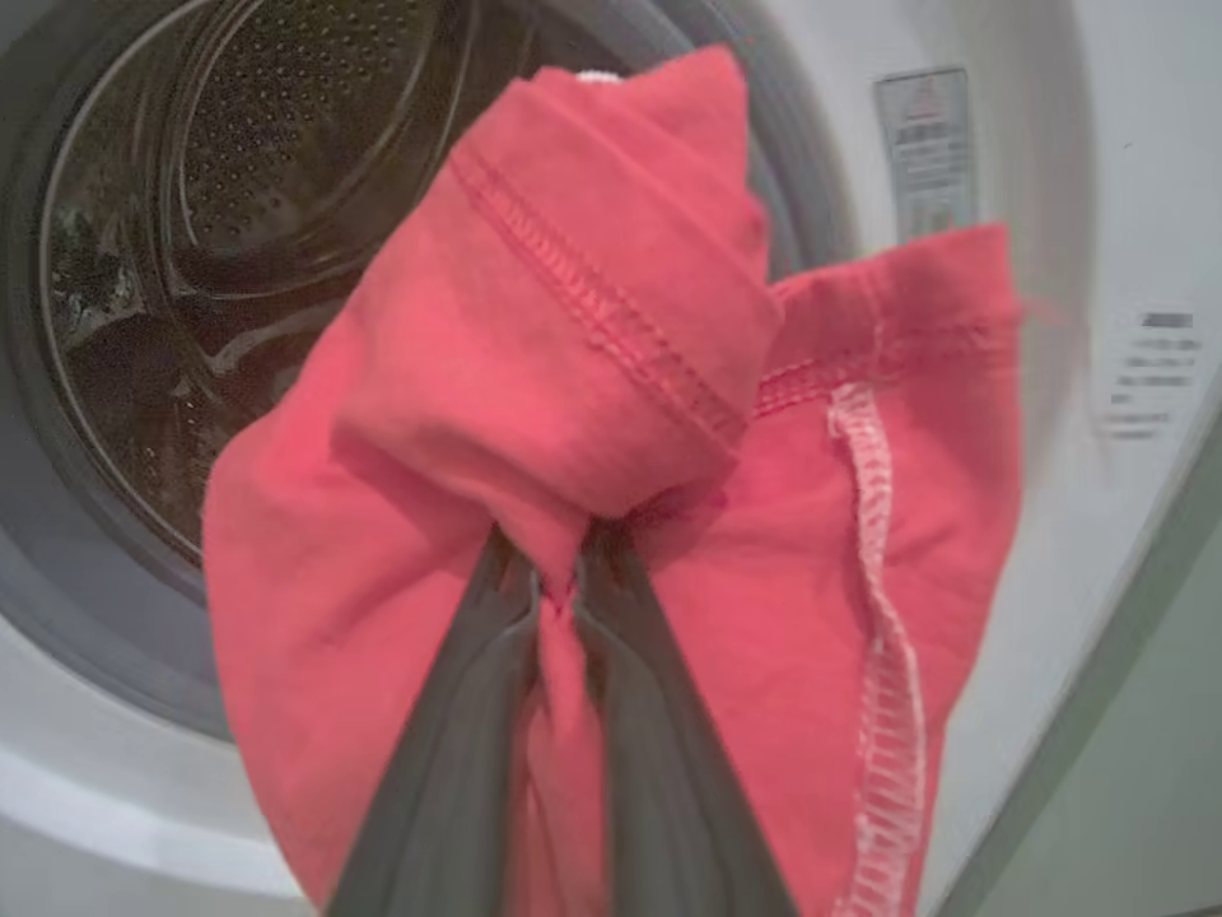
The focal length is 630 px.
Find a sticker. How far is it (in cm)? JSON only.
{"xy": [929, 161], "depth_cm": 18.3}
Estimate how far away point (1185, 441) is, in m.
0.224
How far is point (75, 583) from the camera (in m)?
0.249
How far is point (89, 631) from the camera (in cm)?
24.9
